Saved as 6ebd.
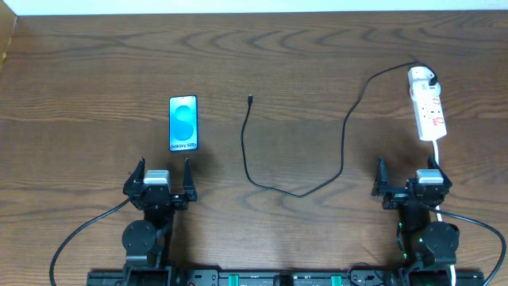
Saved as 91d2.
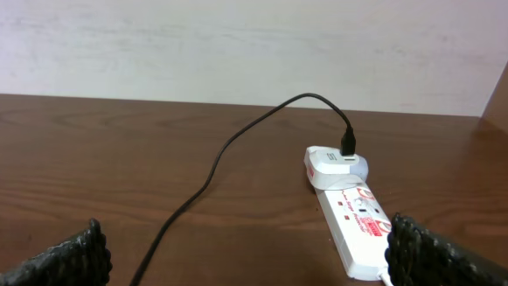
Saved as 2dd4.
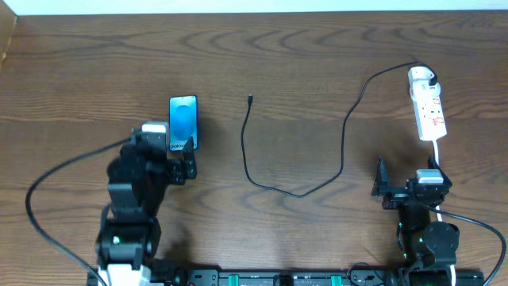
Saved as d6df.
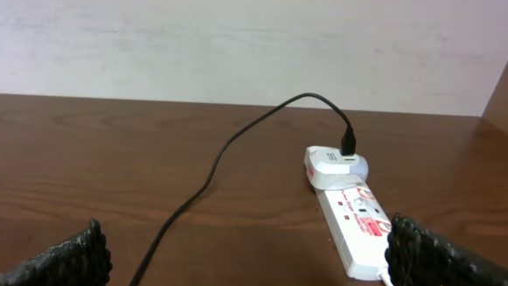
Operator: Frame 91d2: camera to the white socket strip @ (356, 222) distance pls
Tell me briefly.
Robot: Somewhere near 30.2 cm.
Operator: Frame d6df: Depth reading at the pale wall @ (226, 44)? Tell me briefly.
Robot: Somewhere near 55.8 cm.
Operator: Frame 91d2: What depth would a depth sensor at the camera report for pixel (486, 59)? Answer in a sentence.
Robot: That's 59.3 cm.
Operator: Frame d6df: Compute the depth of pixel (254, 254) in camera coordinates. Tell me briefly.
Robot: 28.9 cm.
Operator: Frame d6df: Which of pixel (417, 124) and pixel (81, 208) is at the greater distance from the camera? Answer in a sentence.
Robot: I'd go with pixel (417, 124).
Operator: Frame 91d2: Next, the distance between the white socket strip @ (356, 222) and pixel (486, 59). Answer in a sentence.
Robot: My estimate is 52.9 cm.
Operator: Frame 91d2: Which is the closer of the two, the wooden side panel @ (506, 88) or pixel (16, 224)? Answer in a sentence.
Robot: I'd say pixel (16, 224).
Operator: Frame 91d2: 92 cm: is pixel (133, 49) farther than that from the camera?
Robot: no
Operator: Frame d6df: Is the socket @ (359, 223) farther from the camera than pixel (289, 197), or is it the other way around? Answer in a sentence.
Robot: It's pixel (289, 197).
